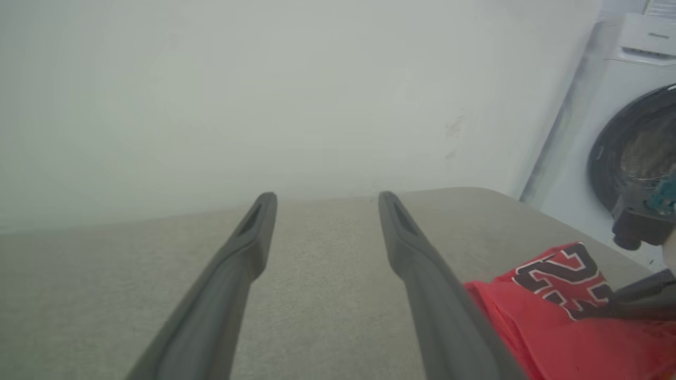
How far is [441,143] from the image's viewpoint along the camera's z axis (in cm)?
79.4

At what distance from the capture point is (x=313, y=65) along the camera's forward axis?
56.0 cm

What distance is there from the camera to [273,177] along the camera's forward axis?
0.627 meters

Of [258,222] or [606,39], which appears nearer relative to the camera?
[258,222]

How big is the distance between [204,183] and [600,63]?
1177mm

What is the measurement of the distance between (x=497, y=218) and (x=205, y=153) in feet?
1.956

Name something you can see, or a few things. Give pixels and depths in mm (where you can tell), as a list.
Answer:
- garment [560,327]
- pale wall [263,95]: 545 mm
- white washing machine [633,131]

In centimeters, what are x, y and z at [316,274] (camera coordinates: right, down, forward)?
(-2.5, 10.7, 29.7)

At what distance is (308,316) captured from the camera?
24.5cm

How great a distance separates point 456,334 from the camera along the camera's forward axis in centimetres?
5.5

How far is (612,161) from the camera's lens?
79.6 centimetres

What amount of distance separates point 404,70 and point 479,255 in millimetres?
476

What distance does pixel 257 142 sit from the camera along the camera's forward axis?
580 millimetres

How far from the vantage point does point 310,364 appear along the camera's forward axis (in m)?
0.207

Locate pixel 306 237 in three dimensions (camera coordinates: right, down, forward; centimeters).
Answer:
(-4.4, 7.8, 36.2)

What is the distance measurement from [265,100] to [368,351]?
0.491 meters

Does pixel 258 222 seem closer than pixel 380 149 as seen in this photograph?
Yes
